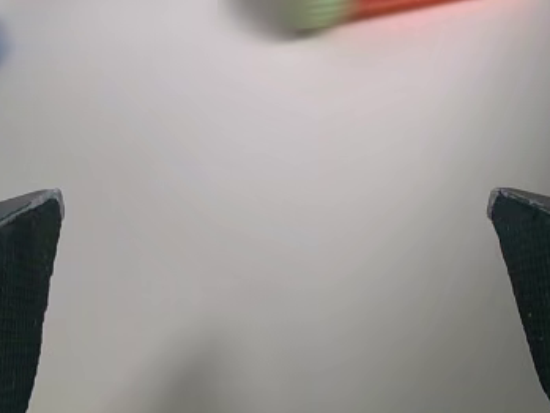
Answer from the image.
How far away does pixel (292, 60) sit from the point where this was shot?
approx. 20.8 cm
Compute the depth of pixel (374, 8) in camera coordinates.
approx. 22.0 cm
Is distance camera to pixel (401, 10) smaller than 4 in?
no
